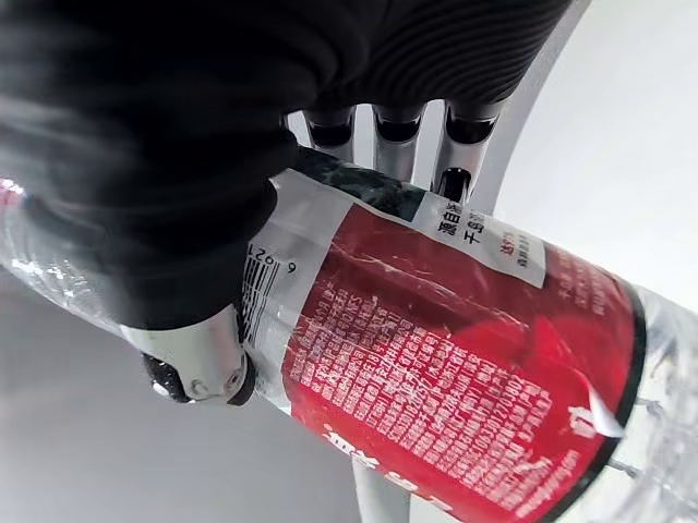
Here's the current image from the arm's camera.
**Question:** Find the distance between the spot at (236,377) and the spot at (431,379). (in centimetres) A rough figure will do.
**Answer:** 5

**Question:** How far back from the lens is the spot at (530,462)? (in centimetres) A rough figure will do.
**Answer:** 7

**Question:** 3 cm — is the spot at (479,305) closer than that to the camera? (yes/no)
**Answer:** no

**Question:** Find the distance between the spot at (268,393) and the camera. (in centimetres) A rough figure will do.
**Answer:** 9

